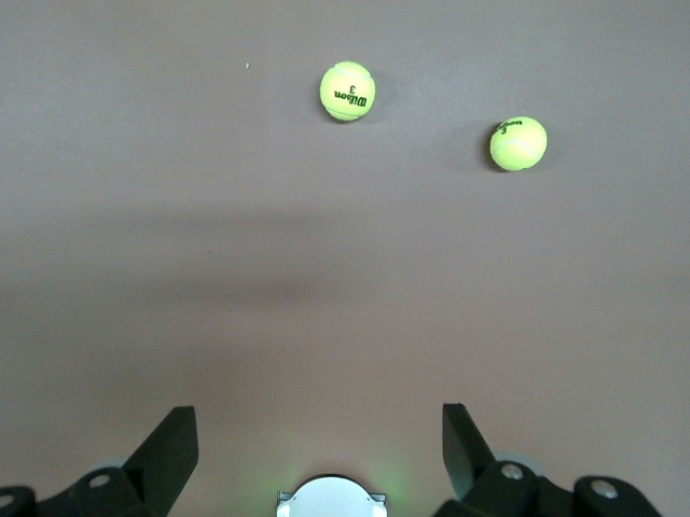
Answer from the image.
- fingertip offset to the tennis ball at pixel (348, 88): Right by 0.016m / up by 0.223m / forward by 0.358m.
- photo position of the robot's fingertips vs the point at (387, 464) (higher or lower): Higher.
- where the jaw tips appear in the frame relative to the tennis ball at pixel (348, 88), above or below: Below.
